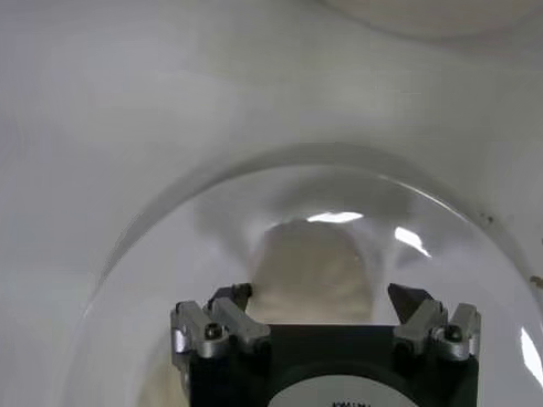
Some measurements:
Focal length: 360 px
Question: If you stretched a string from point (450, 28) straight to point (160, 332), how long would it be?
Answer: 30.4 centimetres

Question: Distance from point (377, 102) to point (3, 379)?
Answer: 32.1 centimetres

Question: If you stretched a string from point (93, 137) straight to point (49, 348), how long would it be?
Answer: 14.8 centimetres

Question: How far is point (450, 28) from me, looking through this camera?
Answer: 26.5 centimetres

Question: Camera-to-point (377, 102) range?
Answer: 26.2 centimetres

